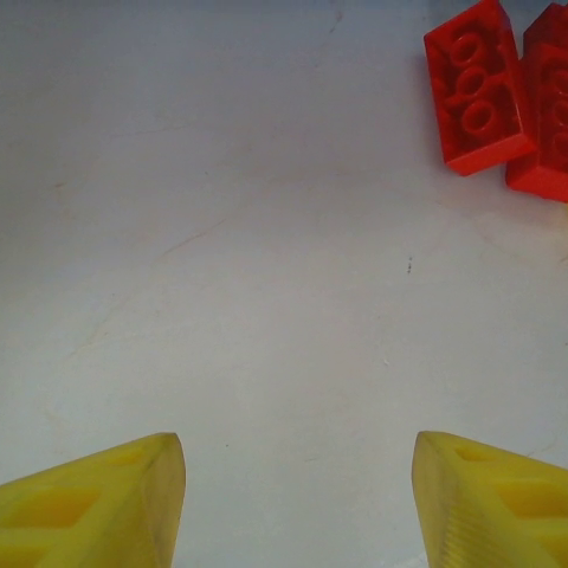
Determine if the end effector, advanced 80 mm along its pointing direction, would still be short of the red lego located at (472, 58).
A: Yes
B: No
-> A
Relative to the gripper's current aim, how far over and up or down is the red lego located at (472, 58)?
A: right 72 mm / up 73 mm
B: right 72 mm / down 73 mm
C: left 72 mm / down 73 mm
D: left 72 mm / up 73 mm
-> A
